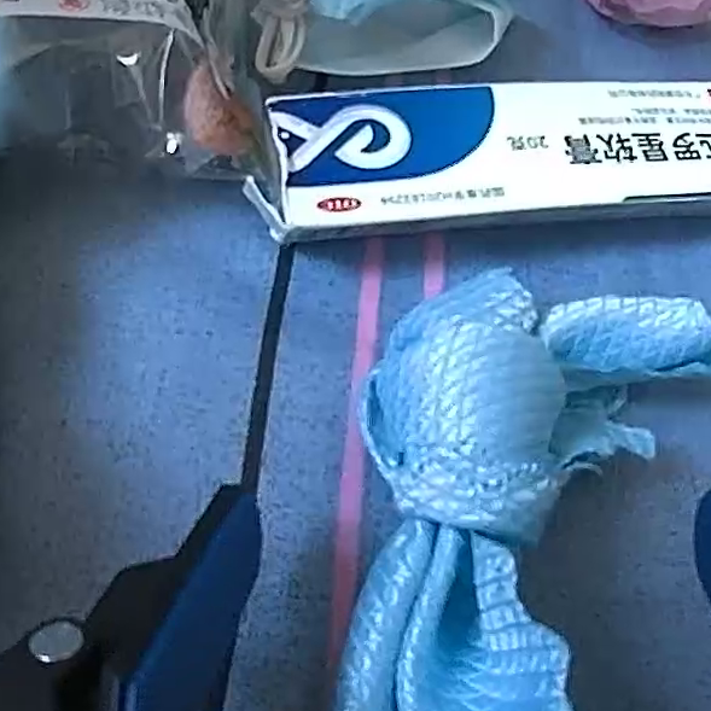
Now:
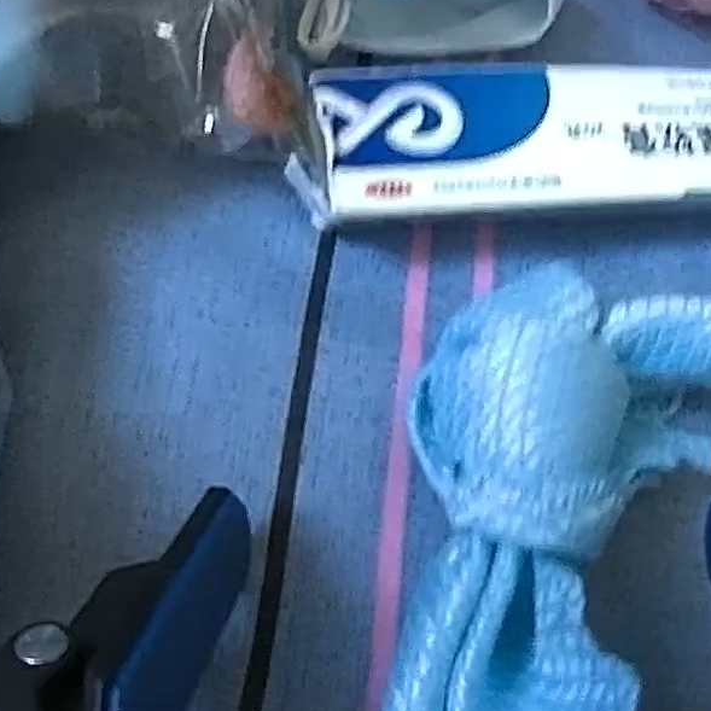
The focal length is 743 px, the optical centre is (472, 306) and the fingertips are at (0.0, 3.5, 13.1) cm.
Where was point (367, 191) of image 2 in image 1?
[319, 206]
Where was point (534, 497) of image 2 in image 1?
[469, 480]
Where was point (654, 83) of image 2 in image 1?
[597, 95]
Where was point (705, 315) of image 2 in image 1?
[641, 312]
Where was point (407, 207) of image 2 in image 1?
[357, 220]
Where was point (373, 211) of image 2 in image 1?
[325, 225]
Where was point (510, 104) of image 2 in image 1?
[455, 120]
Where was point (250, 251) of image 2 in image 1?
[211, 268]
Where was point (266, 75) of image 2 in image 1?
[224, 100]
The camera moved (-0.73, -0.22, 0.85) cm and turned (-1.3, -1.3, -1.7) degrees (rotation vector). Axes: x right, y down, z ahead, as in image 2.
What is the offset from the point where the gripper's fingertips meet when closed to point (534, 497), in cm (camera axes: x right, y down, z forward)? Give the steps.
In image 1: (469, 480)
Lens distortion: small
With the camera's turn undone = (469, 480) rotated by (1.3, 1.3, 1.7) degrees = (481, 462)
Parallax in x = 481 - 534 = -53 px
Pixels from centre = 481 - 472 = 9 px
Depth = (focal length × move right - pixels from centre × move ahead) / parallax = (743 × (-0.73) - 9 × 0.85) / (-53) = (-542.39 - 7.65) / (-53) = -550.04 / (-53) = 10.4 cm
Right of the camera = (x - centre x) × depth / focal length = (534 - 472) × 10.4 / 743 = 0.9 cm
Down from the camera = (y - centre y) × depth / focal length = (497 - 306) × 10.4 / 743 = 2.7 cm
From the fingertips = (right, down, depth) - fingertips = (0.9, 2.7, 10.4) - (0.0, 3.5, 13.1) = (0.9, -0.8, -2.7) cm
Between the fingers? maybe
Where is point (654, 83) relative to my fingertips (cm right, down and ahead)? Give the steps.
In image 1: (597, 95)
Lens distortion: too large to triangulate
Estimated depth ≈ 17.5 cm
Right of the camera ≈ 4.5 cm
Down from the camera ≈ -5.5 cm
From the fingertips = (right, down, depth) - fingertips = (4.5, -5.5, 17.5) - (0.0, 3.5, 13.1) = (4.5, -9.0, 4.4) cm
Between the fingers? no
